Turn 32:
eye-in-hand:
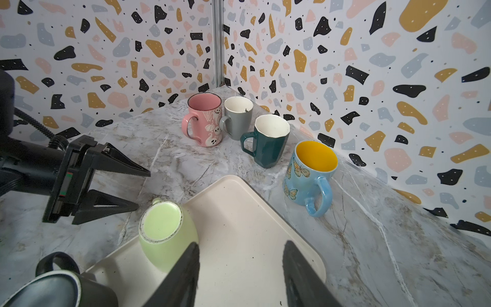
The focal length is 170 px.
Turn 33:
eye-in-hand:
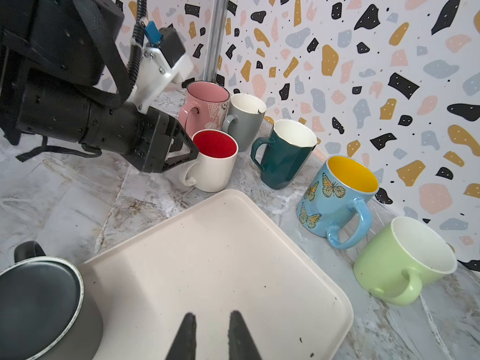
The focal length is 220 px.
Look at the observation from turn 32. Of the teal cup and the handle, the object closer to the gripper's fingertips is the handle.
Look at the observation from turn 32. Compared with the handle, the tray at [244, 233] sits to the left in the photo.
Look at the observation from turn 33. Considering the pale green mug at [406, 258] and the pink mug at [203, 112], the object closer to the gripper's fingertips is the pale green mug.
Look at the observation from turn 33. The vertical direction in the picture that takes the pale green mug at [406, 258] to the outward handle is up.
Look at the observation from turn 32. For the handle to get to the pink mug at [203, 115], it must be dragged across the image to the left.
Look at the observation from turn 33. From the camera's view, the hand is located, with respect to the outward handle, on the left.
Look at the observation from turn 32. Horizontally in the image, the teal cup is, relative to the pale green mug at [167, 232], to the right.
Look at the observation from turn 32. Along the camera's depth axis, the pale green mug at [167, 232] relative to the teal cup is closer.
